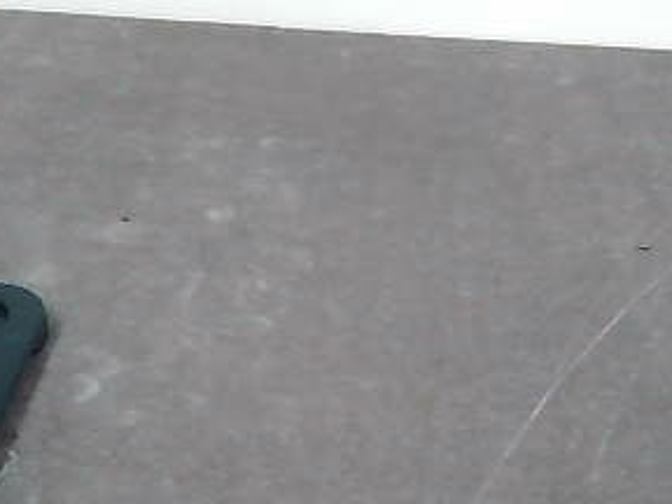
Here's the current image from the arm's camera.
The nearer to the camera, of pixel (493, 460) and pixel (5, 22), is pixel (493, 460).
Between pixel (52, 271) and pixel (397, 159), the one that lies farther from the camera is pixel (397, 159).
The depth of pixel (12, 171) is 488 mm.
